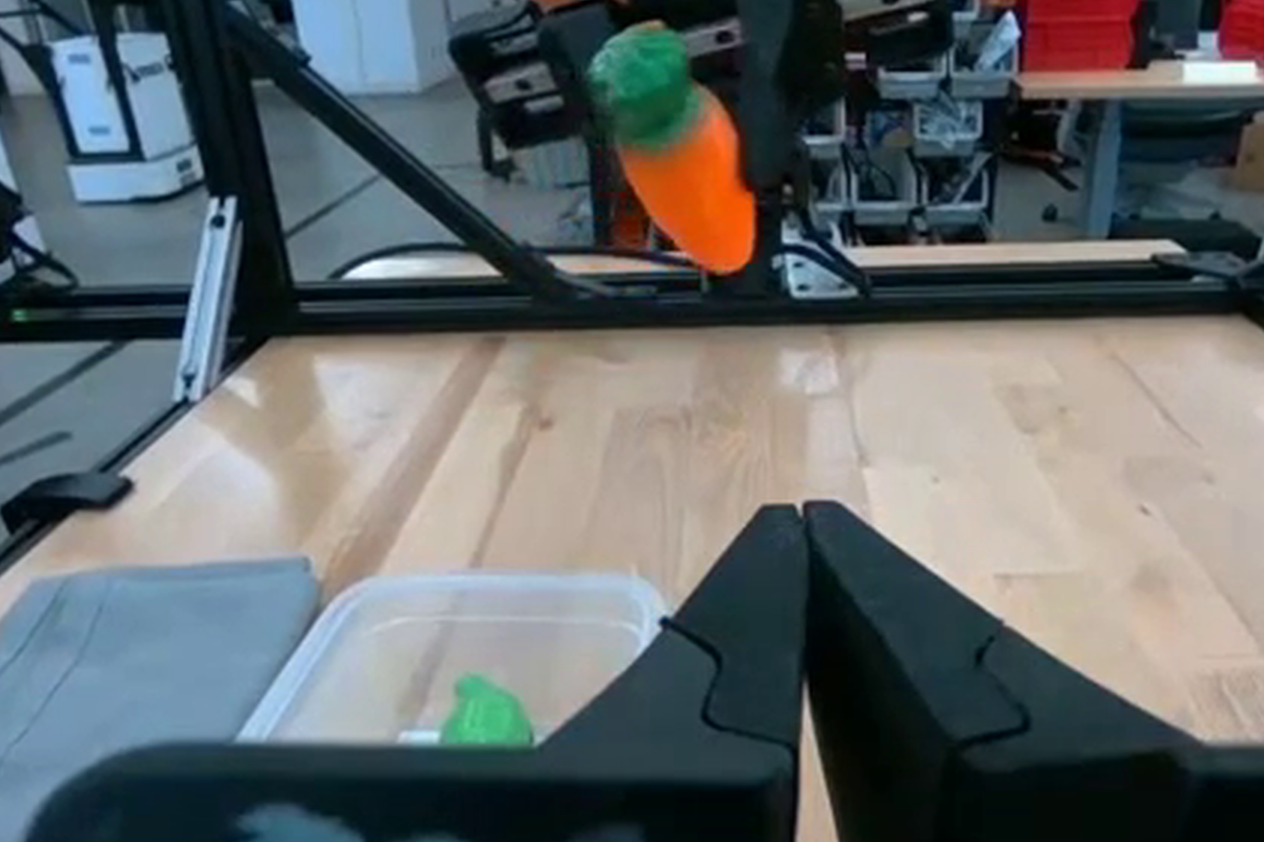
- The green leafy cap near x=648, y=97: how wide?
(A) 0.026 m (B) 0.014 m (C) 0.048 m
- A
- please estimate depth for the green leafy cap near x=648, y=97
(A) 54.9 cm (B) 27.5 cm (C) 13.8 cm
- B
